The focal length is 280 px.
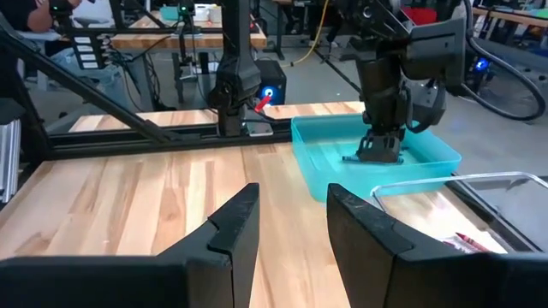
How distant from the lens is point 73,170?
0.499m

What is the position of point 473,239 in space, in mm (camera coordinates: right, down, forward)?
(284, 122, 385)

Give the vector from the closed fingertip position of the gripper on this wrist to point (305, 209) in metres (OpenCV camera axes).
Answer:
(0.044, 0.070, 0.329)

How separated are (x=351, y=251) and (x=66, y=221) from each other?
1.506ft

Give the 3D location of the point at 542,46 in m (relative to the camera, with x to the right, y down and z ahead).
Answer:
(2.763, -1.076, 2.808)

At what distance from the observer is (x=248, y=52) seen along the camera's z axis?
1.663 ft

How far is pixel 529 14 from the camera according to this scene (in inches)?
103.61

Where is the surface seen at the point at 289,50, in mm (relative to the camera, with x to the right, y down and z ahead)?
(306, -1617, 4380)

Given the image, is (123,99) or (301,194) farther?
(123,99)

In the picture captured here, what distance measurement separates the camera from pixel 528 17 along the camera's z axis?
2563mm

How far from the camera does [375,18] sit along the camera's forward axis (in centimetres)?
33.6

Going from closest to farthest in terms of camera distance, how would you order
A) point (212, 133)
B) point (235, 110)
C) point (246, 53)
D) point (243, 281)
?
1. point (243, 281)
2. point (246, 53)
3. point (235, 110)
4. point (212, 133)

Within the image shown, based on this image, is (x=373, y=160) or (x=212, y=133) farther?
(x=212, y=133)

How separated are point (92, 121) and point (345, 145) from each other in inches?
22.90

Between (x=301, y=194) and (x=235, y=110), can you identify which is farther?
(x=235, y=110)

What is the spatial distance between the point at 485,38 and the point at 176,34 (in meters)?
3.711

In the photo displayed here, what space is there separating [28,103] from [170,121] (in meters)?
0.259

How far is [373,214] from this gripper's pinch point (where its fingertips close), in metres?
0.035

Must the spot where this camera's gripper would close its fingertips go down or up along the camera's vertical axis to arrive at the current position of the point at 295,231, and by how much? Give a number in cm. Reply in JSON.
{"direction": "down", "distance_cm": 9.5}

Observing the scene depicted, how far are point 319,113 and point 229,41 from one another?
0.329 meters

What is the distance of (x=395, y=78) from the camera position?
0.375m

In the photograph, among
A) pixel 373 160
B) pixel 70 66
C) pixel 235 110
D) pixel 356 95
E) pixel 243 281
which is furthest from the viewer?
pixel 356 95

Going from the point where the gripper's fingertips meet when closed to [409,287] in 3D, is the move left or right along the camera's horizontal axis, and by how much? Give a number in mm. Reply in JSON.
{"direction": "right", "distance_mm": 18}

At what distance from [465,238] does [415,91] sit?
0.716 feet

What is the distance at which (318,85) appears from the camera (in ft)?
10.344

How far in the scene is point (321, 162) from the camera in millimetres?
542

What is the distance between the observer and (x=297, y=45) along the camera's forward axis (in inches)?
180.65
